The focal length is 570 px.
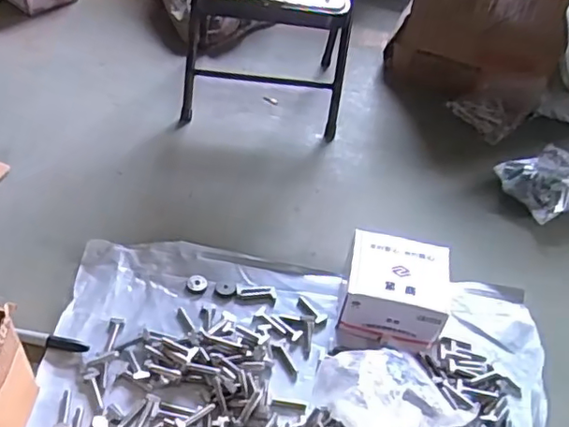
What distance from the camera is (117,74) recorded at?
1299 millimetres

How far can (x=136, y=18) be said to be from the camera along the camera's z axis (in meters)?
1.488

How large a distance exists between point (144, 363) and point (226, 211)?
34.1 centimetres

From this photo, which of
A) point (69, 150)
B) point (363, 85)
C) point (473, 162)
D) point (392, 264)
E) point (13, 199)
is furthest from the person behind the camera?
point (363, 85)

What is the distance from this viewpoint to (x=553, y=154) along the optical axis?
1.159m

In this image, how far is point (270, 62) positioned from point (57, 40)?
0.523 m

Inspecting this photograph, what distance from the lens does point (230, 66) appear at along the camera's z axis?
1387 mm

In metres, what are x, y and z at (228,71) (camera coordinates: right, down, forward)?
(-0.134, -0.340, 1.367)

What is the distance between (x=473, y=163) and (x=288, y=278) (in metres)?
0.539

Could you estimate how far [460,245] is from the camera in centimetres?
103.6

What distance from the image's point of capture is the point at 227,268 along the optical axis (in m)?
0.909

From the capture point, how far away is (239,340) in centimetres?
81.6

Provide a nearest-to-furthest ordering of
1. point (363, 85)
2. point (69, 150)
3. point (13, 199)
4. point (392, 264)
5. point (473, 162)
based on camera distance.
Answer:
point (392, 264) → point (13, 199) → point (69, 150) → point (473, 162) → point (363, 85)

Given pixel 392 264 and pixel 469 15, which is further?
pixel 469 15

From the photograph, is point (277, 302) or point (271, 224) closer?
point (277, 302)

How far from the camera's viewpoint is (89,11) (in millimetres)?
1484

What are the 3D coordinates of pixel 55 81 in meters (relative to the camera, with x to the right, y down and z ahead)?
(-0.504, -0.289, 1.239)

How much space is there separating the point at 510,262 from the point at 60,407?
751mm

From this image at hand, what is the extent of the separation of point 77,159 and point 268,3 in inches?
18.11

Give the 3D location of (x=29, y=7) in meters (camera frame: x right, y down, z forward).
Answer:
(-0.650, -0.524, 1.432)

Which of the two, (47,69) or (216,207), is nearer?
(216,207)

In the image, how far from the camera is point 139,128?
45.84 inches

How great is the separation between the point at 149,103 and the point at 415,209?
23.82 inches
